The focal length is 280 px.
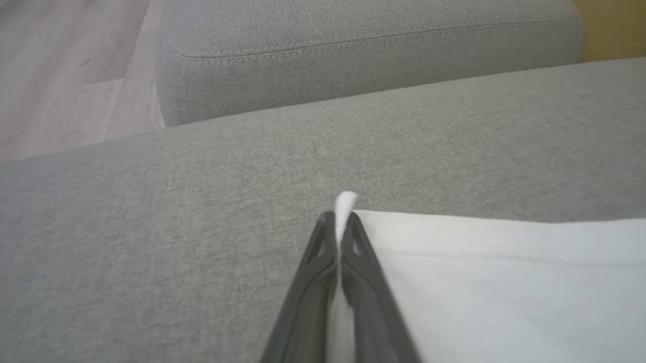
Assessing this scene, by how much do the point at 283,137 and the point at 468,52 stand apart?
0.272 m

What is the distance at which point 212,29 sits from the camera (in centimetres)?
28.4

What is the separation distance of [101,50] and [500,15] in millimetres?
1187

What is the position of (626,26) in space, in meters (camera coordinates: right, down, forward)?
(0.411, -0.213, 0.342)

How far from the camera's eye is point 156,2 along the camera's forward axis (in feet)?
3.876

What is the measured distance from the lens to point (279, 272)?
94mm

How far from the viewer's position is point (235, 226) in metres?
0.109

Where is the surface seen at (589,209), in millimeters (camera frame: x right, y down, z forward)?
(104, 11, 100)

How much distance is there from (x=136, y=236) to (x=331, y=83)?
0.235 meters

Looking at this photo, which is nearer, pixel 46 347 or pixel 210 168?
pixel 46 347

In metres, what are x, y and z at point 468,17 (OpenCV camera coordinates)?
(0.160, -0.181, 0.303)

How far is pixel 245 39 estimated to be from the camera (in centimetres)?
27.7

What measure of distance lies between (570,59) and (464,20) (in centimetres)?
18.9

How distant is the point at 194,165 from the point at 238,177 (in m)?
0.025

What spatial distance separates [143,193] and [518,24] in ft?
1.336

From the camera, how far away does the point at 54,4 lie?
4.130ft

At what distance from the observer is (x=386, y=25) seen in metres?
0.290

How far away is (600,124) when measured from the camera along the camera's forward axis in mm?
136

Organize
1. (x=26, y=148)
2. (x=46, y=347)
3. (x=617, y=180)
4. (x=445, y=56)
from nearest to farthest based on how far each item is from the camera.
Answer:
(x=46, y=347) < (x=617, y=180) < (x=445, y=56) < (x=26, y=148)

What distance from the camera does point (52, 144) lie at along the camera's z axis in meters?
0.691

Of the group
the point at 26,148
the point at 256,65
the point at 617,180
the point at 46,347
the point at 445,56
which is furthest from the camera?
the point at 26,148

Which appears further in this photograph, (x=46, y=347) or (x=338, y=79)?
(x=338, y=79)

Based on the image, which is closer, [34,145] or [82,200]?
[82,200]
